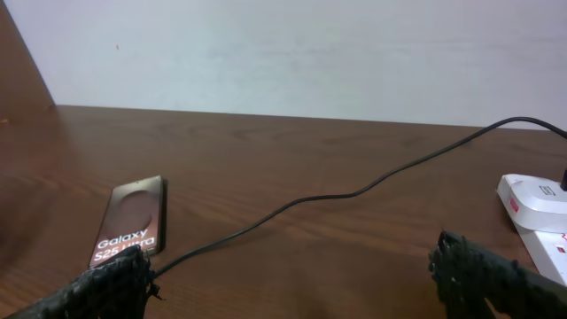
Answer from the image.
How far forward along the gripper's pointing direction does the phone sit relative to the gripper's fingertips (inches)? 8.9 in
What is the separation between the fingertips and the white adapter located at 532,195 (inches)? 12.1 in
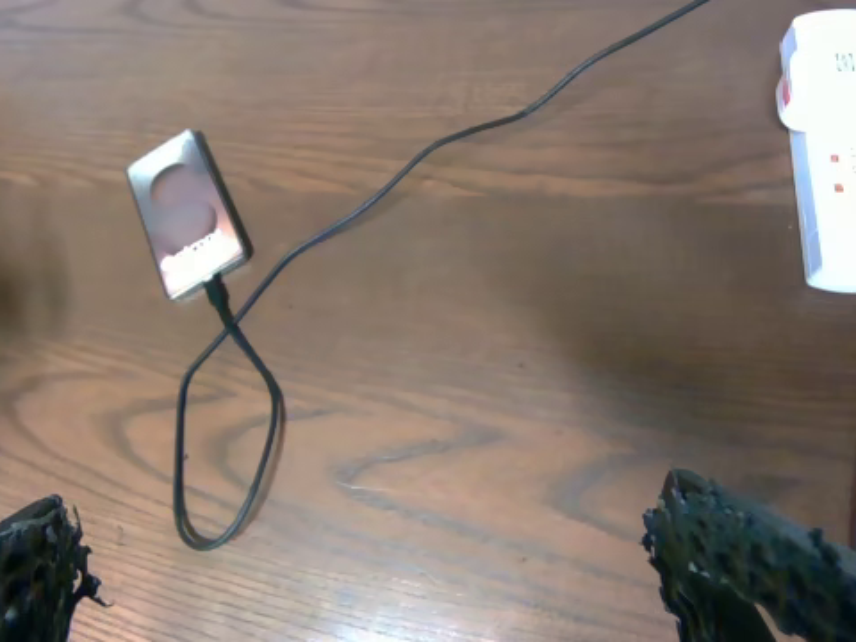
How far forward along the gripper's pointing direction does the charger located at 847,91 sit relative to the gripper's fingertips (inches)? 11.5 in
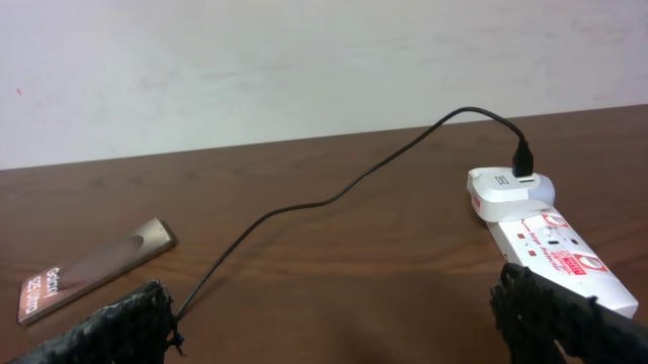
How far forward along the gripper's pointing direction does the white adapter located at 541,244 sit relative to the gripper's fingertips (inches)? 6.4 in
